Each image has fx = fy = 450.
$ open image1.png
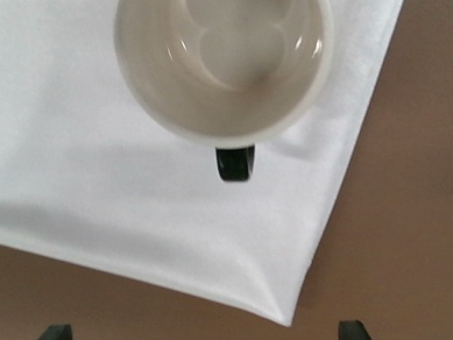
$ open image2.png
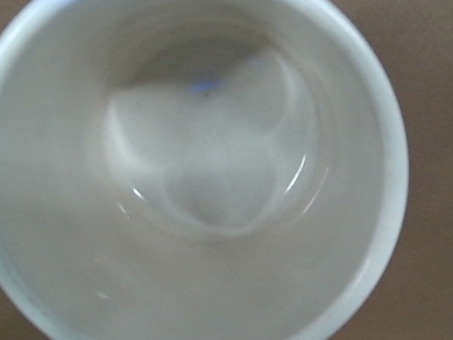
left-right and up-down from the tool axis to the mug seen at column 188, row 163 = Left 0.8 centimeters and up 5.8 centimeters.
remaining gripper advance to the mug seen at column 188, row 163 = 1.9 centimeters.
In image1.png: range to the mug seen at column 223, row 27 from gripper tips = 17.6 centimeters.
